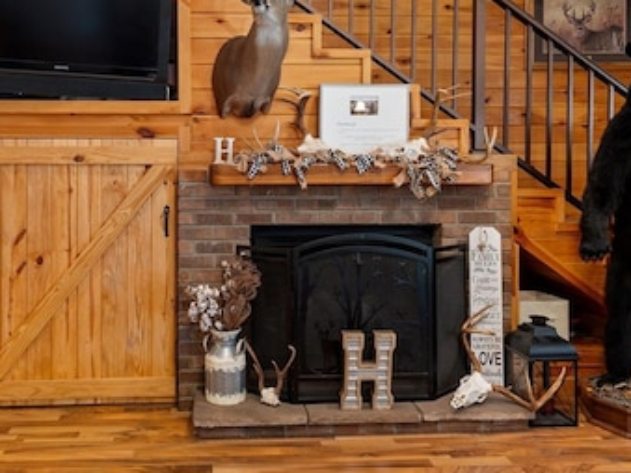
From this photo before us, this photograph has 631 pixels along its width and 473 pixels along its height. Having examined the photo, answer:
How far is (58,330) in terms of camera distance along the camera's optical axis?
3488 millimetres

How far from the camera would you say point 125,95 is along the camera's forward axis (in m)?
3.35

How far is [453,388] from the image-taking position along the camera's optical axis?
3.63 metres

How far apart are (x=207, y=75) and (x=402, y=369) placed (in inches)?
65.7

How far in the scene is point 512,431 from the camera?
3.38 meters

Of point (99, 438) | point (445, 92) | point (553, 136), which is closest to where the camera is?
point (99, 438)

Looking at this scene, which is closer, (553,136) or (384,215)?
(384,215)

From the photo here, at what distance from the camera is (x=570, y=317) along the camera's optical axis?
4344 millimetres

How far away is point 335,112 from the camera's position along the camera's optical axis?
3591 millimetres

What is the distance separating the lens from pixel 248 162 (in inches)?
132

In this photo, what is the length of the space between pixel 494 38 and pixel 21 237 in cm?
343

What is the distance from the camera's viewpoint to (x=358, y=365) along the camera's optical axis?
338 cm

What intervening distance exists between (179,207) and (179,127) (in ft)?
1.29

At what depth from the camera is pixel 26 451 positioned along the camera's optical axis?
2947 millimetres

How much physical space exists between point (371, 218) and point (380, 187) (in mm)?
158

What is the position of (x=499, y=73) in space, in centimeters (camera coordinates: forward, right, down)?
(523, 126, -113)

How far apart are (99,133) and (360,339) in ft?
5.08

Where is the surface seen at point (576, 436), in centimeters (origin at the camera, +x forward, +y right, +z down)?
(333, 108, 83)

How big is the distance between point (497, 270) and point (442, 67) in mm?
1817

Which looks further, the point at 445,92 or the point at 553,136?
the point at 553,136

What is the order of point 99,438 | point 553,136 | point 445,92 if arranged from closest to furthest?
1. point 99,438
2. point 445,92
3. point 553,136

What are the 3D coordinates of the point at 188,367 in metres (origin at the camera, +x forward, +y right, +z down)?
(3.55, -0.60, 0.62)
